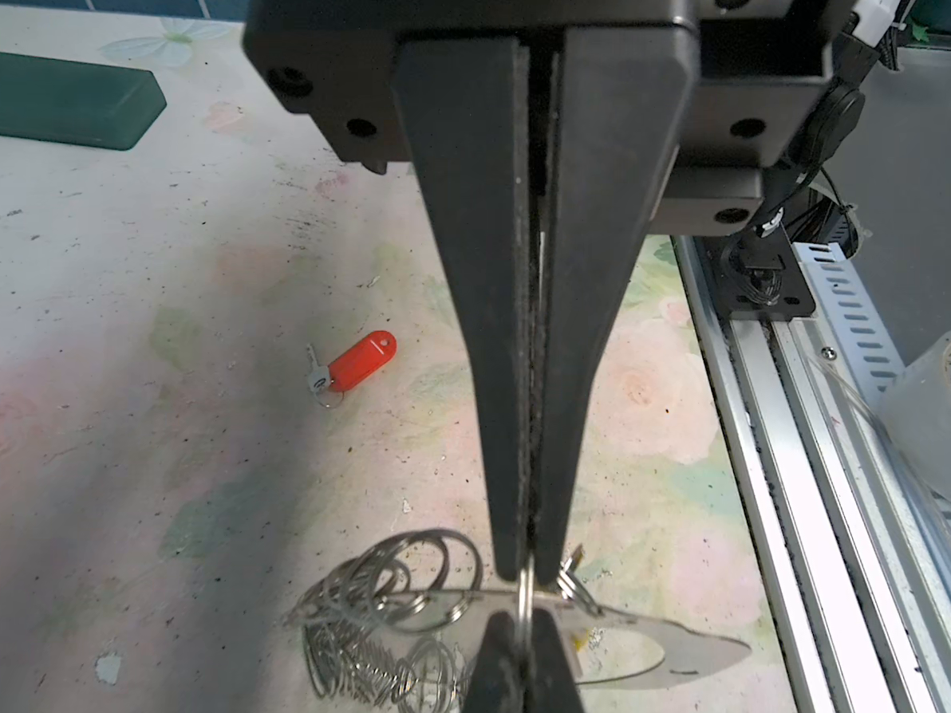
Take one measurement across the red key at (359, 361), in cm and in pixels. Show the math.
True size ~ 4.6 cm
Opposite edges: (329, 384), (392, 337)
Apparent size = sqrt((392 - 329)**2 + (384 - 337)**2) = 79 px
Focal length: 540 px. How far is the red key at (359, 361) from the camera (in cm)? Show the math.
Depth = focal length * true size / apparent size = 540 * 4.6 / 79 = 31.4 cm
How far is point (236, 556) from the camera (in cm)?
26.3
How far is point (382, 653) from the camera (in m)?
0.243
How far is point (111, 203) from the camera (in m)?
0.390
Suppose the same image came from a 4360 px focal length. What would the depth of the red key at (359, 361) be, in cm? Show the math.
Depth = focal length * true size / apparent size = 4360 * 4.6 / 79 = 253.9 cm
